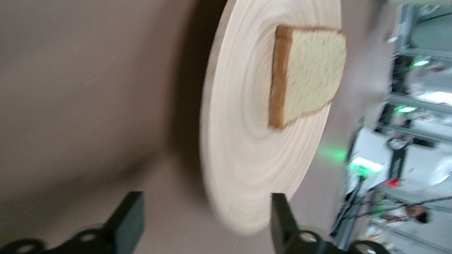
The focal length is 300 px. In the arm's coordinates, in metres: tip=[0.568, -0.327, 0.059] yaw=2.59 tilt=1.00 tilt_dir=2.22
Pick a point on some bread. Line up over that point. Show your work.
Bread: at (309, 62)
Where the gripper would land: (141, 171)
Offset right in the picture ≈ 0.205 m
Offset up in the picture ≈ 0.025 m
Picture right, in the arm's axes = (cos(yaw), sin(yaw)) = (cos(2.59), sin(2.59)) = (-0.852, 0.524)
Picture up, in the arm's axes = (-sin(yaw), cos(yaw)) = (-0.524, -0.852)
Move = offset right × picture right + offset up × picture up = 0.205 × (-0.852, 0.524) + 0.025 × (-0.524, -0.852) = (-0.188, 0.086) m
Goal = tip + move = (0.568, -0.327) + (-0.188, 0.086) = (0.380, -0.241) m
Length of the move = √((-0.188)² + 0.086²) = 0.207 m
Lined up already (within 0.02 m)? 0.207 ≥ 0.02, so no
